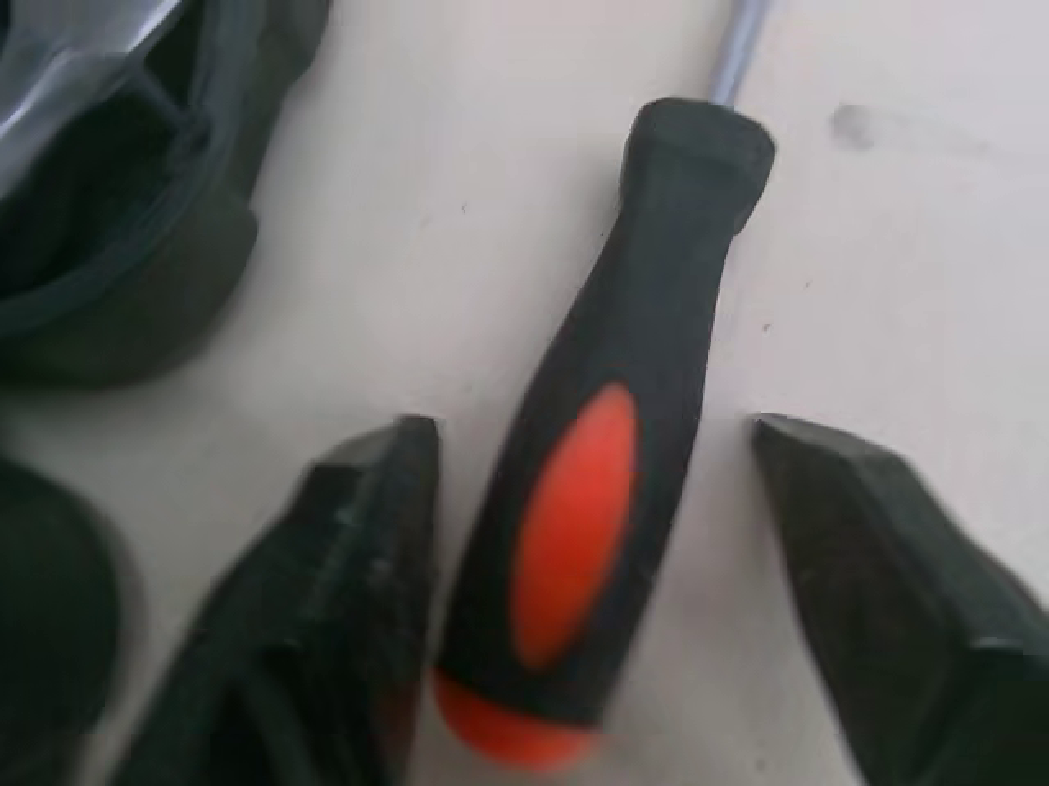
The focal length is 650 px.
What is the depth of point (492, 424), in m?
0.100
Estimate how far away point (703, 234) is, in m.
0.091
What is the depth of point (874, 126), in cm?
11.4
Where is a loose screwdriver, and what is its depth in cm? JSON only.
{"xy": [600, 492], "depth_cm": 7.7}
